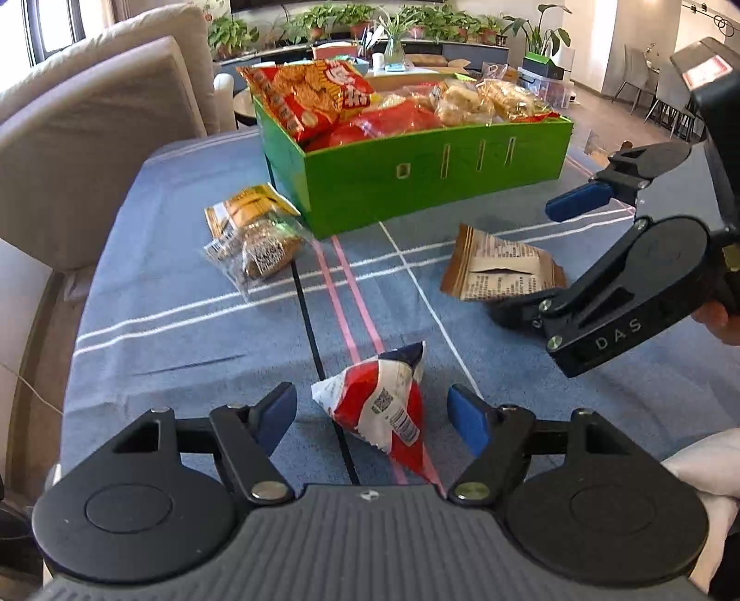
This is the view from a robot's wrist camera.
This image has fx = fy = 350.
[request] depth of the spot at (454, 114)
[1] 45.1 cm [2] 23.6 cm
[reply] 2
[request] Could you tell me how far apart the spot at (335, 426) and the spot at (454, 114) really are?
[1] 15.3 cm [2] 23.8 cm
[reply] 2
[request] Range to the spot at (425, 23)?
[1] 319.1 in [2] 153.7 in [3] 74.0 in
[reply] 3
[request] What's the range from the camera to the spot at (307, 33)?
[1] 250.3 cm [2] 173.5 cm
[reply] 2
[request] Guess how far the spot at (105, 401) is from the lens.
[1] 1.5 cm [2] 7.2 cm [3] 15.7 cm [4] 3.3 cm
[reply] 3
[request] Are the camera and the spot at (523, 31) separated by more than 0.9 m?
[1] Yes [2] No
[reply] 1
